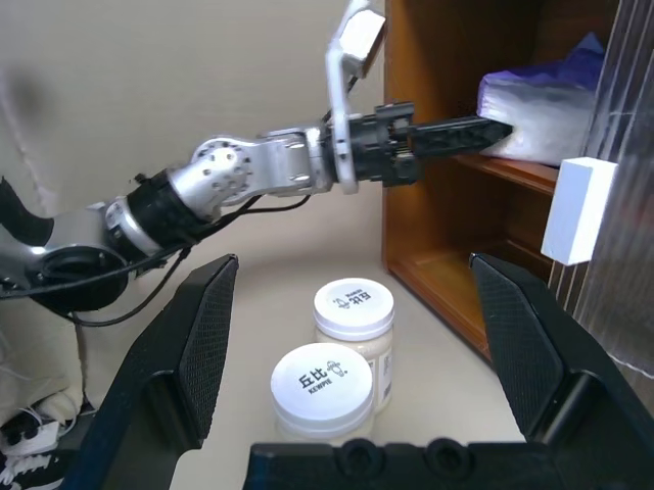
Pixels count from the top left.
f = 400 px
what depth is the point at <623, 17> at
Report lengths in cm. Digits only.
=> 18.8
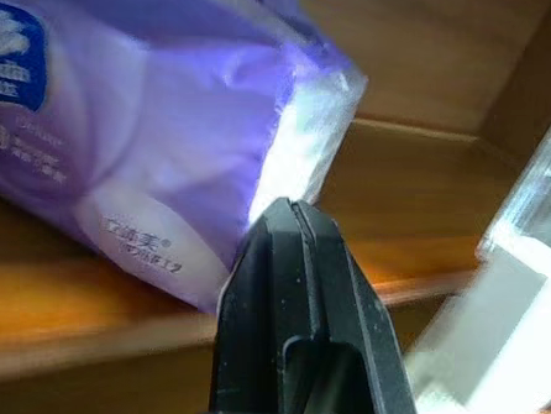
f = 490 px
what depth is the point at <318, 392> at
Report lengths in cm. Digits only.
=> 7.4
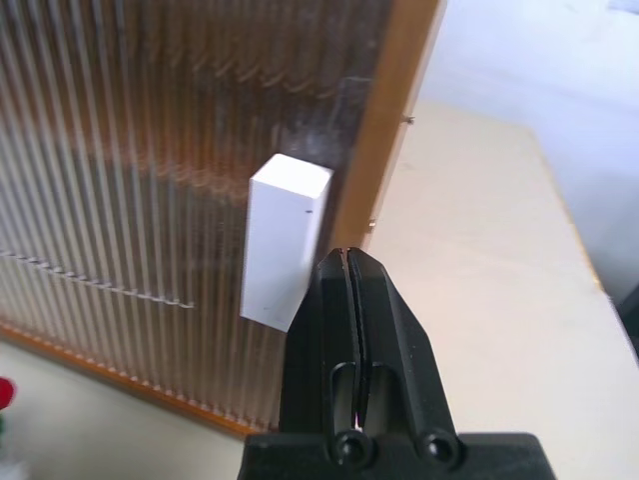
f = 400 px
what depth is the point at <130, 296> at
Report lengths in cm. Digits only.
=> 18.1
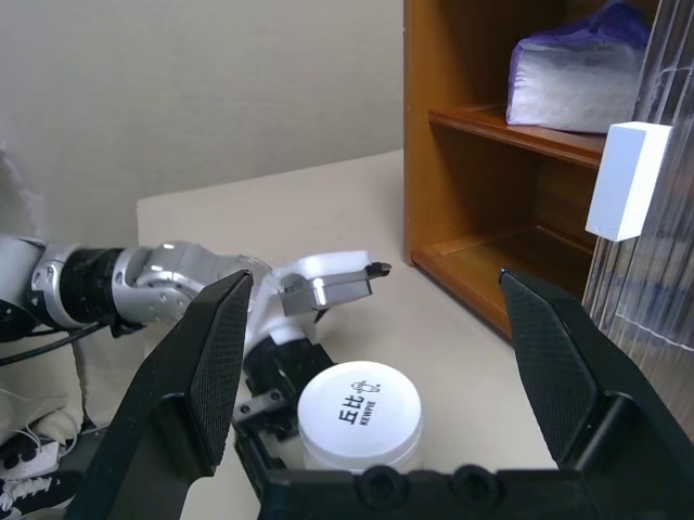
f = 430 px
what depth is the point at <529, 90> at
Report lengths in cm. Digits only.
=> 30.8
